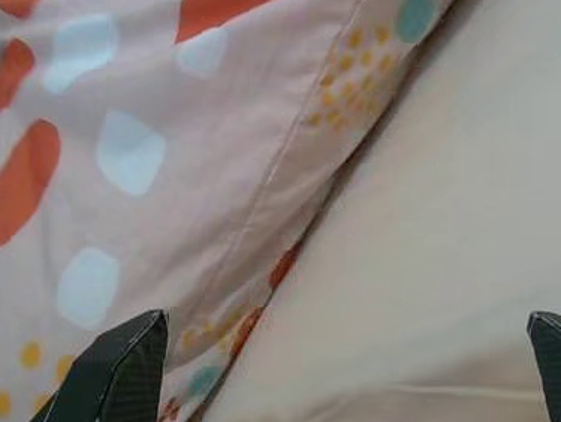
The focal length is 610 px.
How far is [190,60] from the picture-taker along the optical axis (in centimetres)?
28.9

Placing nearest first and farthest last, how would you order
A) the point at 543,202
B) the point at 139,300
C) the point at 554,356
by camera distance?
the point at 554,356 < the point at 543,202 < the point at 139,300

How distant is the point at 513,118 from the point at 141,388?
20.2 cm

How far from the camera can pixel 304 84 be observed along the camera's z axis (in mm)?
274

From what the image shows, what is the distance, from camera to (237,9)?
281 millimetres

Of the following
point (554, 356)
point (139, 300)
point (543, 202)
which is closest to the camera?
point (554, 356)

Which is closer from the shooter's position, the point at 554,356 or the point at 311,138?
the point at 554,356

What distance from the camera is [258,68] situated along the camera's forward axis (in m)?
0.278

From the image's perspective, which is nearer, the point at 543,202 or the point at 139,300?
the point at 543,202

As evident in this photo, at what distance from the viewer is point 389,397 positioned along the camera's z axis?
8.42 inches

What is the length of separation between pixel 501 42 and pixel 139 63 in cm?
17.3

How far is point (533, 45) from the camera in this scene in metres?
0.267

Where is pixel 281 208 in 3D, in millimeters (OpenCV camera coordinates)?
(1, -1, 286)

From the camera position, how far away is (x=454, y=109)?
0.280 metres

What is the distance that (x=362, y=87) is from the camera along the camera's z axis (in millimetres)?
286

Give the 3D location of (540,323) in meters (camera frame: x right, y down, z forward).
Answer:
(0.048, 0.021, 0.107)

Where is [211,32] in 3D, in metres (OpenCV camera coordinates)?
(-0.032, -0.082, 0.285)

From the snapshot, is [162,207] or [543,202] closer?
[543,202]

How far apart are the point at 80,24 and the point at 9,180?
0.093 meters

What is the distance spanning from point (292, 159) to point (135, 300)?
0.317ft

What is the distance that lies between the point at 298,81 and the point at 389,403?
0.145m

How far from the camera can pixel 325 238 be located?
0.294m

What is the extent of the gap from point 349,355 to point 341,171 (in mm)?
105
